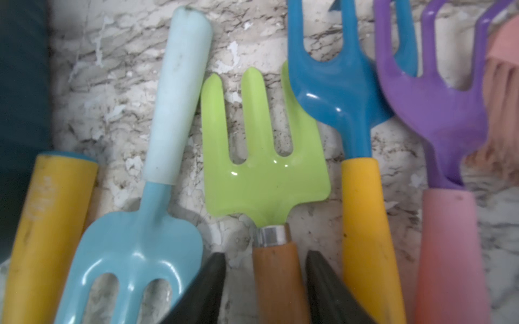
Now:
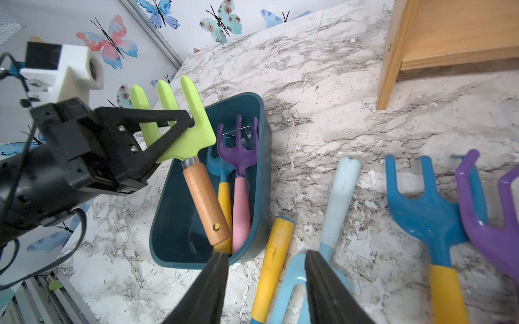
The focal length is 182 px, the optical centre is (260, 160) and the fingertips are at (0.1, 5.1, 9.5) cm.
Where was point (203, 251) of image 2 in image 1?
out of view
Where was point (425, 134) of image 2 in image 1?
out of view
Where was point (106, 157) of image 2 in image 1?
out of view
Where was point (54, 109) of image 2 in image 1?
out of view
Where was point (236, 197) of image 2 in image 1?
out of view
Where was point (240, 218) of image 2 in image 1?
out of view
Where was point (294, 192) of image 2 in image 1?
[105, 105]
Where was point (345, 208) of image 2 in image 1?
[186, 108]
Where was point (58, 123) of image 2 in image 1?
out of view
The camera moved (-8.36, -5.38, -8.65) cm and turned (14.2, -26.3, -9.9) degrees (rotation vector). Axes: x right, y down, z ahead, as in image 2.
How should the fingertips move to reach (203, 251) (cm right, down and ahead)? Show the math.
In image 1: out of view, so can't triangulate
Depth ≈ 26.7 cm
Right of the camera ≈ -8.4 cm
Down from the camera ≈ 12.4 cm
Offset = (right, down, depth) − fingertips = (-8.4, 12.4, 26.7) − (0.1, 5.1, 9.5) = (-8.5, 7.3, 17.2) cm
Between the fingers? no
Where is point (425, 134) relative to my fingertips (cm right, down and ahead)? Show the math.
In image 1: out of view, so can't triangulate
Depth ≈ 21.8 cm
Right of the camera = (x − centre x) × depth / focal length = (425 − 260) × 21.8 / 182 = 19.8 cm
Down from the camera = (y − centre y) × depth / focal length = (134 − 160) × 21.8 / 182 = -3.1 cm
Offset = (right, down, depth) − fingertips = (19.8, -3.1, 21.8) − (0.1, 5.1, 9.5) = (19.7, -8.2, 12.3) cm
Between the fingers? no
